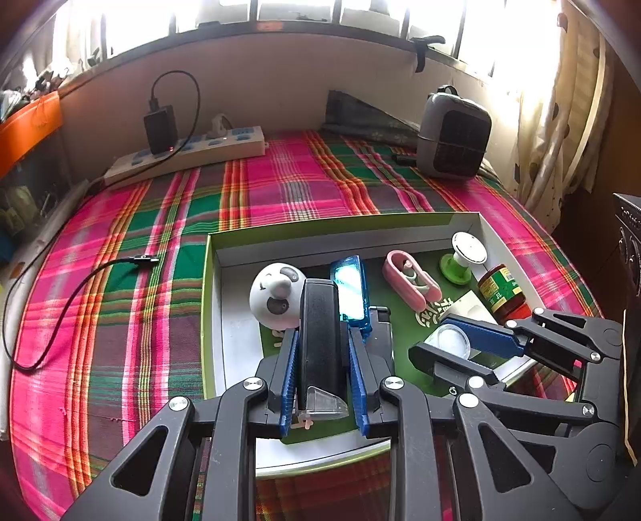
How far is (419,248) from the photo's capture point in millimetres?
206

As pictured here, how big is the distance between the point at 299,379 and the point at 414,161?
363mm

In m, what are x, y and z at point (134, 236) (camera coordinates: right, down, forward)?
(-0.189, -0.036, 0.197)

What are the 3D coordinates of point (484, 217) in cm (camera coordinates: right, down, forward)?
(22.1, -7.4, 27.3)

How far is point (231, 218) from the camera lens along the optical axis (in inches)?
8.60

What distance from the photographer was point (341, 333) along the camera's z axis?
4.45 inches

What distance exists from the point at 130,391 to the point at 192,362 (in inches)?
2.09

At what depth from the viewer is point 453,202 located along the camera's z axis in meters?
0.281

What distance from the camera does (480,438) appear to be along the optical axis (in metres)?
0.047

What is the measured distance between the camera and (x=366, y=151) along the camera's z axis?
0.356 m

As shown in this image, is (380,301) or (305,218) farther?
(305,218)

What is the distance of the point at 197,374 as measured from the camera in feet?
0.418

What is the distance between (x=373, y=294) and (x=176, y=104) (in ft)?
1.390

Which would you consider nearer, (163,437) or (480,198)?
(163,437)

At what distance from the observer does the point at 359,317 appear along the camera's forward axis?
0.137m

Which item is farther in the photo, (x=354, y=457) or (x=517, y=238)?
(x=517, y=238)

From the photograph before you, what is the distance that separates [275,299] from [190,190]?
201mm
